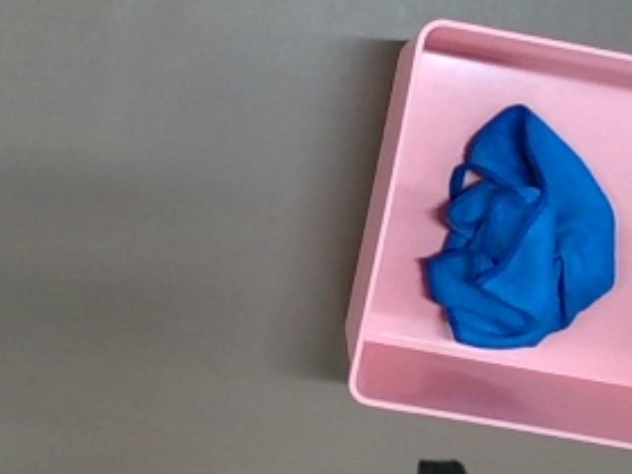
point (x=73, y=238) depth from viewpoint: 0.63 m
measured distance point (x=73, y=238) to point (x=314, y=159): 0.19 m
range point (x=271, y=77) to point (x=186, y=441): 0.28 m
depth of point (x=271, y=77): 0.62 m
